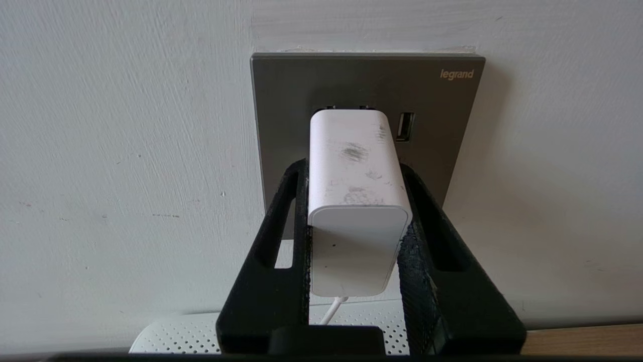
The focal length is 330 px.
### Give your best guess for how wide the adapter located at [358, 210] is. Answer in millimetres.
30 millimetres.

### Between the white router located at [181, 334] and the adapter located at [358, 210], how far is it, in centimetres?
16.4 centimetres.

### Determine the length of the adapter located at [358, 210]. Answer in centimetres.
7.2 centimetres.

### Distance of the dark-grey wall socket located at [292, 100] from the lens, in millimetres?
125 millimetres.

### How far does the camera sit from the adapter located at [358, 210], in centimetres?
9.4 centimetres.

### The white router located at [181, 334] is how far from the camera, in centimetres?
19.7 centimetres.

